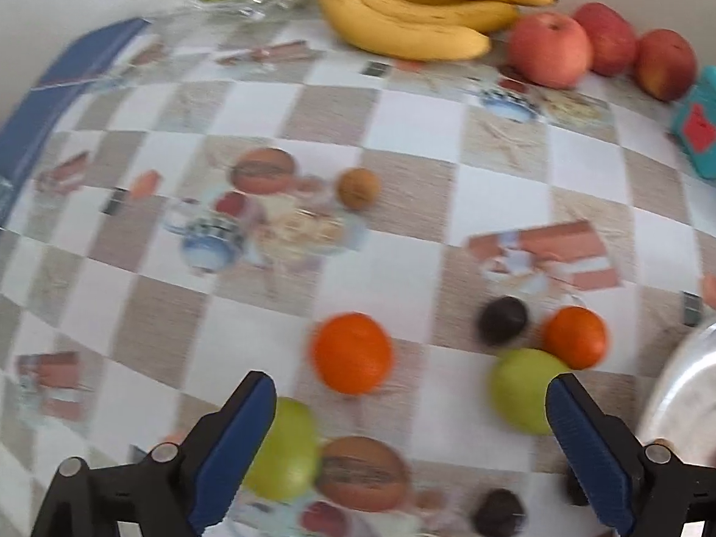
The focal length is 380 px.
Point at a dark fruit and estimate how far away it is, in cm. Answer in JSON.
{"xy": [498, 513], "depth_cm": 14.7}
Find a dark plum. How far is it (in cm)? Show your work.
Position in the image: (502, 321)
Edge pixels: (479, 335), (524, 304)
Size in pixels = sqrt((524 - 479)^2 + (335 - 304)^2) = 55 px
Physical size ≈ 2.8 cm
Distance = focal length * physical size / size in pixels = 380 * 2.8 / 55 = 19.3 cm
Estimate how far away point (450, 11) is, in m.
0.280
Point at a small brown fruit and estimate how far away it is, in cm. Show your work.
Position in the image: (358, 189)
Edge pixels: (335, 190), (380, 190)
Size in pixels = 380 - 335 = 45 px
Physical size ≈ 2.7 cm
Distance = focal length * physical size / size in pixels = 380 * 2.7 / 45 = 22.8 cm
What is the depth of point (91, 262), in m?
0.209
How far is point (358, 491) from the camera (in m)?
0.166
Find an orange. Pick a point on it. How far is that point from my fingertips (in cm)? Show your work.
Where the fingertips would meet: at (406, 367), depth ≈ 13.1 cm
Orange: at (351, 353), depth ≈ 16.5 cm
Forward = object depth - fingertip depth = 16.5 - 13.1 = 3.4 cm
Right of the fingertips ≈ -2.5 cm
Down from the fingertips ≈ 0.3 cm
Distance = sqrt(forward^2 + right^2 + down^2) = sqrt(3.4^2 + (-2.5)^2 + 0.3^2) = 4.2 cm
